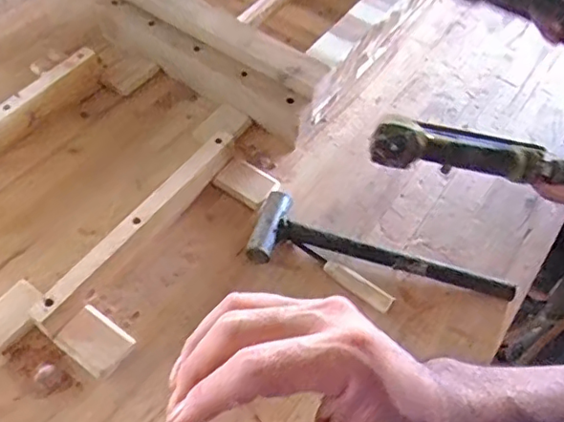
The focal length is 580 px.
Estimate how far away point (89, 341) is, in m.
0.58
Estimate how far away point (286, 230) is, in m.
0.65
